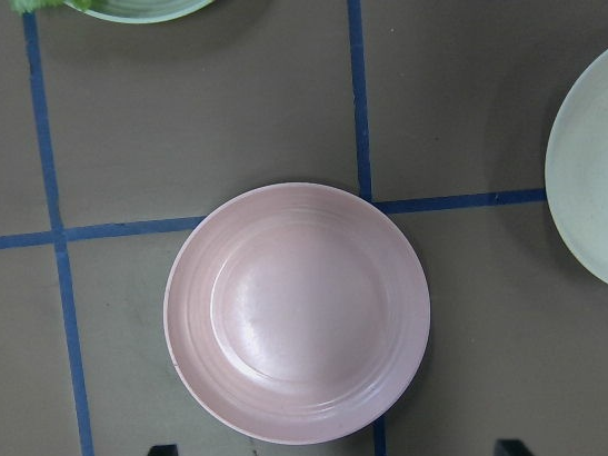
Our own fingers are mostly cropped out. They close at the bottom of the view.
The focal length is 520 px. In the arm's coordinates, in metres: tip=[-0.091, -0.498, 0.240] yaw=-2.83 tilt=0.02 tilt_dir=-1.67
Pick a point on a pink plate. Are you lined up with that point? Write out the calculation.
Pink plate: at (296, 299)
Going straight down, the gripper lands at: (308, 309)
Offset right in the image ≈ -0.010 m
Offset up in the image ≈ 0.008 m
Image right, in the arm's axes = (cos(yaw), sin(yaw)) = (cos(-2.83), sin(-2.83)) = (-0.952, -0.307)
Image up, in the arm's axes = (-sin(yaw), cos(yaw)) = (0.307, -0.952)
Move = offset right * image right + offset up * image up = -0.010 * (-0.952, -0.307) + 0.008 * (0.307, -0.952) = (0.012, -0.005) m
Goal = tip + move = (-0.091, -0.498) + (0.012, -0.005) = (-0.079, -0.503) m
Length of the move = sqrt(0.012^2 + (-0.005)^2) = 0.013 m
Lined up (within 0.02 m)? 0.013 < 0.02, so yes
